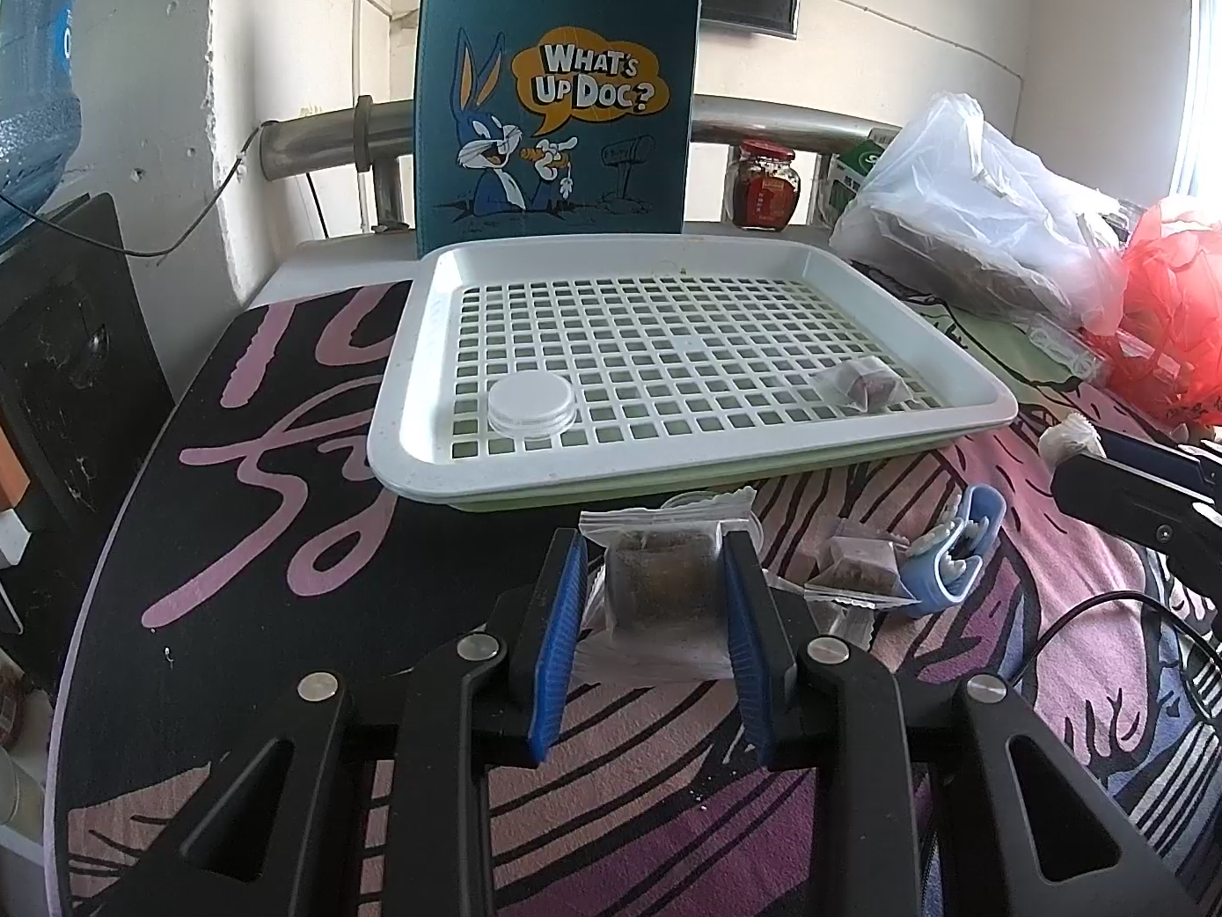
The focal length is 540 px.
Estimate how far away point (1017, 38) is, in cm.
160.4
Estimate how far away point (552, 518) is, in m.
0.21
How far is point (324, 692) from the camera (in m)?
0.06
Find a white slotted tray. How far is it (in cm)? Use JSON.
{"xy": [434, 423], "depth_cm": 22.9}
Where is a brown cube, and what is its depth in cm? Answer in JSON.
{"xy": [664, 599], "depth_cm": 11.5}
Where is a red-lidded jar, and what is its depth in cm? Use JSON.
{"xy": [764, 186], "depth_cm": 55.6}
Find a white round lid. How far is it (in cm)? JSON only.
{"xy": [532, 401], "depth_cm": 23.1}
